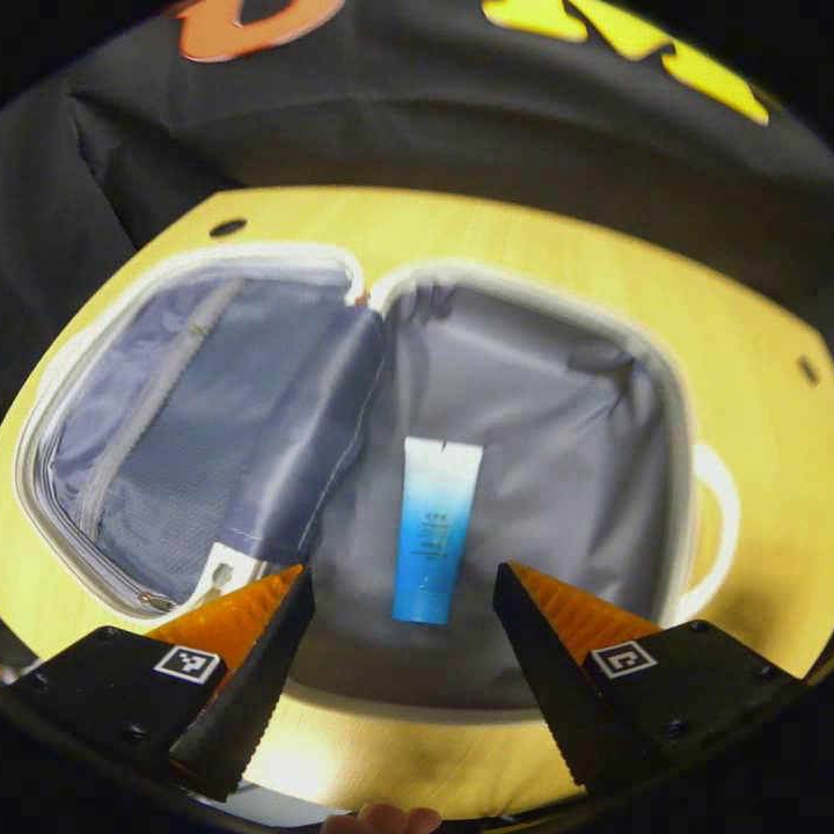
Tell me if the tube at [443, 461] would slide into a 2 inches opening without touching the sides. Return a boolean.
true
